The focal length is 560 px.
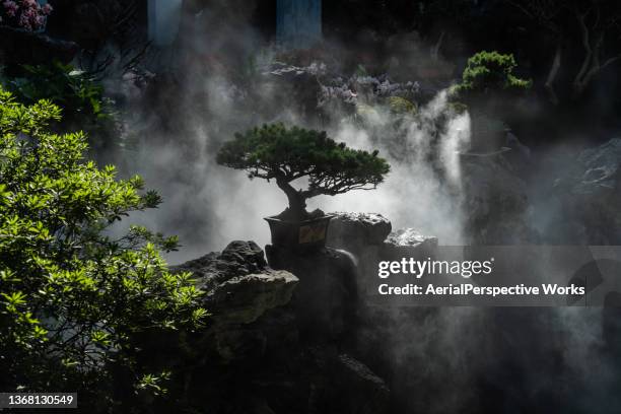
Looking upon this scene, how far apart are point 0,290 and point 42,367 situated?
504 mm

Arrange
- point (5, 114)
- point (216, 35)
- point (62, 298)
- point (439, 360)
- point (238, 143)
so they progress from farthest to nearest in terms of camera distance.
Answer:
point (216, 35) > point (439, 360) > point (238, 143) > point (5, 114) > point (62, 298)

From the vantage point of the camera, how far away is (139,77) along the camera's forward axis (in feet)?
38.8

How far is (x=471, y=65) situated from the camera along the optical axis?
43.0 feet

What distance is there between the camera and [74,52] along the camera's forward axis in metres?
10.2

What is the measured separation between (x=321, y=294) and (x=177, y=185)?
5.06 meters

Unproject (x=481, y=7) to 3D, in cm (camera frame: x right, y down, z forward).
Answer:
(668, -779, 2197)

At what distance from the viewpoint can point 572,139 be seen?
61.4ft

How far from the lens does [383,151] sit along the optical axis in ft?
42.7

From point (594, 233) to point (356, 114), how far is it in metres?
6.64

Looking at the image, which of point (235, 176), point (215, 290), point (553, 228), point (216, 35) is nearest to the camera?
point (215, 290)

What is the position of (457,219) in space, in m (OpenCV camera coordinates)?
(3.22, 0.28, 12.36)

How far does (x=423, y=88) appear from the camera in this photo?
670 inches

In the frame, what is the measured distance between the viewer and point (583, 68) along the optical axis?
19.5 metres

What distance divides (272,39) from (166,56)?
185 inches

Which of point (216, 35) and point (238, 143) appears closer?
point (238, 143)

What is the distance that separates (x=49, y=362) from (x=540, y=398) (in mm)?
10761

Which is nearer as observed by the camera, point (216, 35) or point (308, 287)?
point (308, 287)

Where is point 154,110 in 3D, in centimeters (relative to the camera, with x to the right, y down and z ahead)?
(-315, -196, 1137)

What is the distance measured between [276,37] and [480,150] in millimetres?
8424

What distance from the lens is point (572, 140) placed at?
61.3 ft

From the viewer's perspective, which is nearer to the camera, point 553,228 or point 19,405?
point 19,405

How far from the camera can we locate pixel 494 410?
33.8ft
